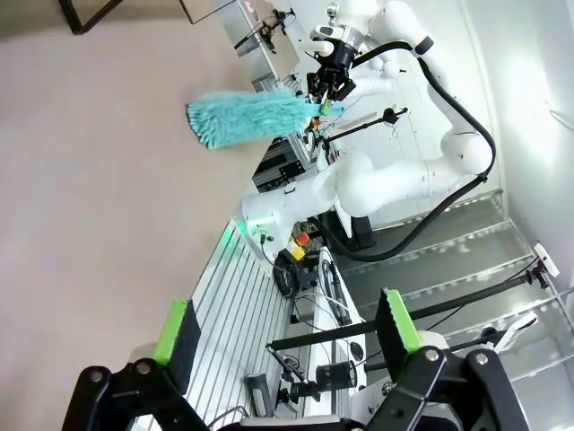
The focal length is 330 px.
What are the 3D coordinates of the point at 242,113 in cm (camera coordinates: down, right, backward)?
(-20.1, -8.4, -58.7)

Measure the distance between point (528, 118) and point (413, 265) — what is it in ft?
7.02

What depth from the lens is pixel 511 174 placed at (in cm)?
323.1

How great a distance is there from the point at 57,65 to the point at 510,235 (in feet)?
14.14

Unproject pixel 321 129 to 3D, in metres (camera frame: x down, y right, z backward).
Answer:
(-0.766, 0.291, -2.672)

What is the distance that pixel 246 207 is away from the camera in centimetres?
94.5

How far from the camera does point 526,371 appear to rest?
2182 millimetres

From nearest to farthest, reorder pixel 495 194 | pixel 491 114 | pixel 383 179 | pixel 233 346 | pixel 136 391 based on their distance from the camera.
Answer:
pixel 136 391, pixel 233 346, pixel 383 179, pixel 491 114, pixel 495 194

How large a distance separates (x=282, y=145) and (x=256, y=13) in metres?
0.88

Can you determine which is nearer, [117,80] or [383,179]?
[117,80]

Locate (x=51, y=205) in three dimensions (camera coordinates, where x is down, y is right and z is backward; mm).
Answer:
(-15, -238, -269)

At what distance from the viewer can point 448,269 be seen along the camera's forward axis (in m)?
3.43

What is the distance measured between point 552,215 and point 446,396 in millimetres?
3730

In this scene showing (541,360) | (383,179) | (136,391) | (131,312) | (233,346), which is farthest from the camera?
(541,360)

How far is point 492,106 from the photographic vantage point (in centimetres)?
306.7

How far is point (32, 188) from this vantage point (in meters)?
0.25

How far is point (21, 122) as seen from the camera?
244 mm

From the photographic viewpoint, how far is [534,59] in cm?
203.5

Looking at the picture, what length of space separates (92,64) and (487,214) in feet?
14.34

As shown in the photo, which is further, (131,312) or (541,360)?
(541,360)

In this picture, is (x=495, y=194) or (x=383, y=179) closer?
(x=383, y=179)

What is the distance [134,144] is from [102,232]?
0.480 ft

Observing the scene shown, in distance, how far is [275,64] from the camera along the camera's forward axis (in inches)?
68.48
